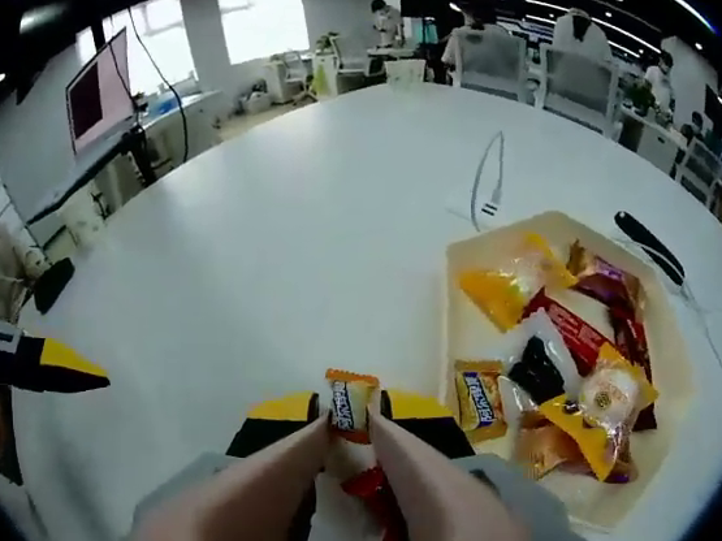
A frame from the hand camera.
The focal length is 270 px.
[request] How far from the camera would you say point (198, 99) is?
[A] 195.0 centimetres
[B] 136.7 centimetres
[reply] [B]
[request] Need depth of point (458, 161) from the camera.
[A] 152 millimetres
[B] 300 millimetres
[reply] [B]
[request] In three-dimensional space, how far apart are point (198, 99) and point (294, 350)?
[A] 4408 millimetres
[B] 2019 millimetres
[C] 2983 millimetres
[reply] [B]
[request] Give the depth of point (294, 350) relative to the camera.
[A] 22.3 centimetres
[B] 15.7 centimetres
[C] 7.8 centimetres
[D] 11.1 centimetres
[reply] [B]
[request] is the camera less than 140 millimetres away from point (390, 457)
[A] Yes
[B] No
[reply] [A]
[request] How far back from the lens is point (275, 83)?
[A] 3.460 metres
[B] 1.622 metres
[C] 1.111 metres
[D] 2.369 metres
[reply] [A]
